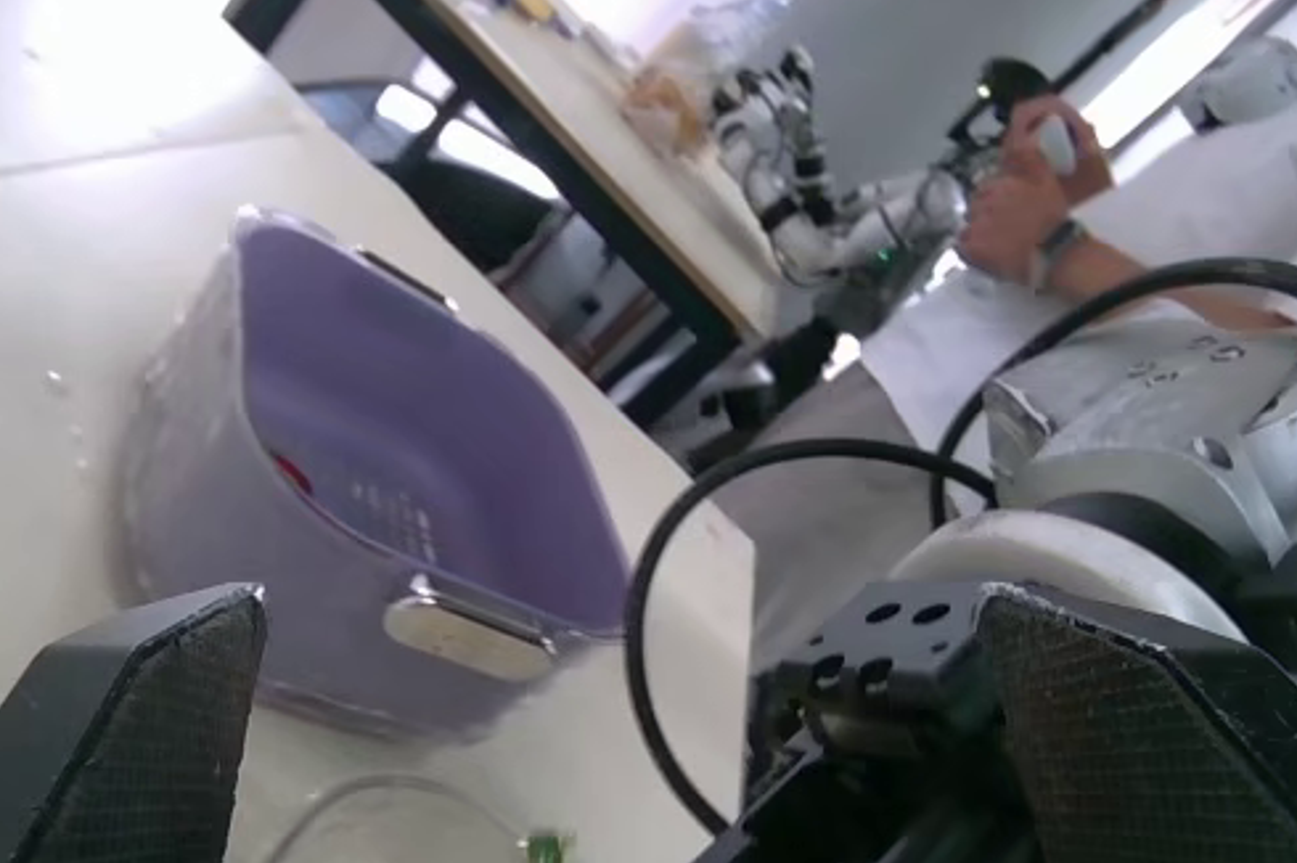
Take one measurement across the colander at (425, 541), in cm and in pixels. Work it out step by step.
Physical size ≈ 15.4 cm
Opposite edges: (148, 369), (586, 642)
Apparent size = √((586 - 148)² + (642 - 369)²) = 516 px
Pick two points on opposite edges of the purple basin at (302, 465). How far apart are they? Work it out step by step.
Physical size ≈ 15.7 cm
Opposite edges: (146, 369), (591, 642)
Apparent size = √((591 - 146)² + (642 - 369)²) = 522 px
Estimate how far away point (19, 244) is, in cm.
35.8
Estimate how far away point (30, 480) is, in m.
0.293
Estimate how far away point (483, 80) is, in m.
1.234
